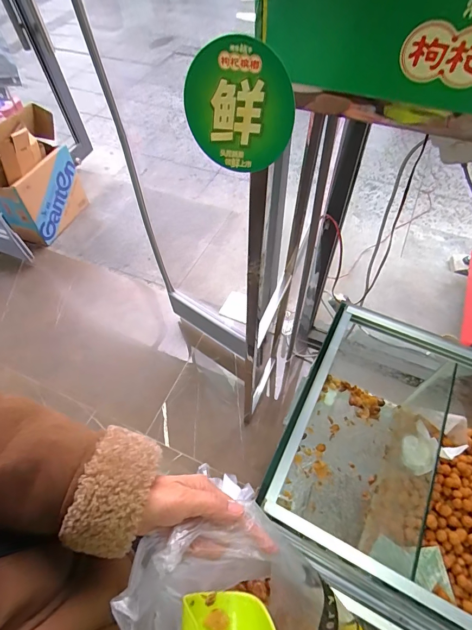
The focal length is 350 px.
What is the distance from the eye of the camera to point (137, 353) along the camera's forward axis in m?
1.464

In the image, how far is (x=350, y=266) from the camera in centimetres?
158.5

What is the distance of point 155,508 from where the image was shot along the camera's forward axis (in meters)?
0.294

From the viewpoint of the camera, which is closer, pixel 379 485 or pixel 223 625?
pixel 223 625

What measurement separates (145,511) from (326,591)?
0.188 meters

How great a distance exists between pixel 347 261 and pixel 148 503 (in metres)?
1.477

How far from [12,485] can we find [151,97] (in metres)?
2.370

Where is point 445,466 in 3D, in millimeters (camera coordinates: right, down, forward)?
(332, 240, 551)

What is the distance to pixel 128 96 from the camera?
2.154 metres

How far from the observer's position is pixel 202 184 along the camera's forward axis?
194.1 centimetres

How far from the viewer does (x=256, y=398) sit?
1.305m

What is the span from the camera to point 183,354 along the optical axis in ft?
4.684

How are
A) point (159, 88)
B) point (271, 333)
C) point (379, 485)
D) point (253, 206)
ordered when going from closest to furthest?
point (253, 206)
point (379, 485)
point (271, 333)
point (159, 88)

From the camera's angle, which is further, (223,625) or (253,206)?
(253,206)

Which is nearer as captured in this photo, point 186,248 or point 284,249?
point 284,249

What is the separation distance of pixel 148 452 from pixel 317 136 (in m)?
0.583

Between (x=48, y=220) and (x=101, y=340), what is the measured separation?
2.203 ft

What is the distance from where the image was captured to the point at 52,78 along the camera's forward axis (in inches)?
84.72

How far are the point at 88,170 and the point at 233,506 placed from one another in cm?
229.1

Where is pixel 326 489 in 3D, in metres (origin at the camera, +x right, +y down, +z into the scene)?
(0.153, 0.294, 0.587)

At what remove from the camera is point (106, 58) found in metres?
2.131

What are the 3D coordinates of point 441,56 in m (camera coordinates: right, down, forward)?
(0.151, -0.190, 0.256)

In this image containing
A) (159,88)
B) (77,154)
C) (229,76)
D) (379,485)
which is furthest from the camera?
(159,88)
